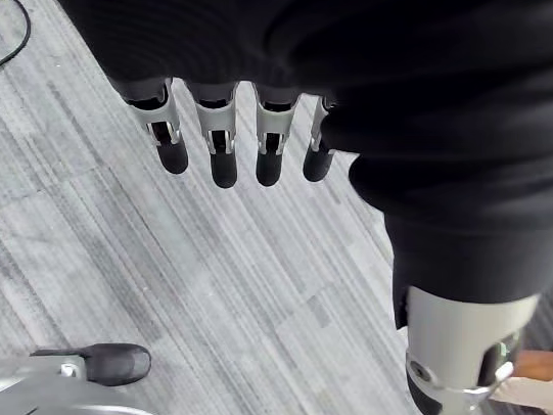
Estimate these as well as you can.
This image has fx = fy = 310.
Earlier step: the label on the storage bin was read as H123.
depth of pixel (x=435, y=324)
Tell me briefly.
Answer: Maybe 7.5 cm.
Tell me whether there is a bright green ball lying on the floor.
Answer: No, there isn't.
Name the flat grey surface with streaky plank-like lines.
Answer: The floor
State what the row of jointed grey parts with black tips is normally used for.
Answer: They are robotic fingers, used for grasping and holding objects.
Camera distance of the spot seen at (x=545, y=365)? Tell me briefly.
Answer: About 75.5 cm.
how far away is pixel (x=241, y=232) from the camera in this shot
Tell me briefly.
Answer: 65.6 cm, roughly.
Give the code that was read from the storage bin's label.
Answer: H123
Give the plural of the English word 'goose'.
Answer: Geese
